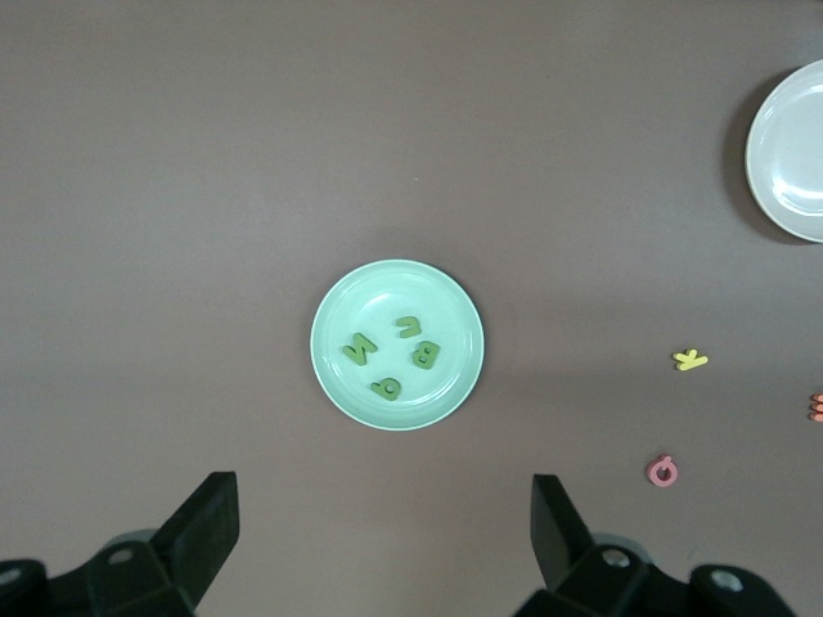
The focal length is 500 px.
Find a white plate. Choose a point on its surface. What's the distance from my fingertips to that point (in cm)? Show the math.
Where the fingertips would meet: pixel (384, 502), depth ≈ 16.4 cm
White plate: pixel (785, 148), depth ≈ 55.0 cm
Ahead = object depth - fingertip depth = 55.0 - 16.4 = 38.6 cm
Right of the fingertips ≈ 42.2 cm
Down from the fingertips ≈ -24.7 cm
Straight-line distance = √(ahead² + right² + down²) = √(38.6² + 42.2² + (-24.7)²) = 62.3 cm
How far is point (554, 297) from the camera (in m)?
0.587
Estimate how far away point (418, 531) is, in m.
0.623
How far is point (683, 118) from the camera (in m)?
0.563
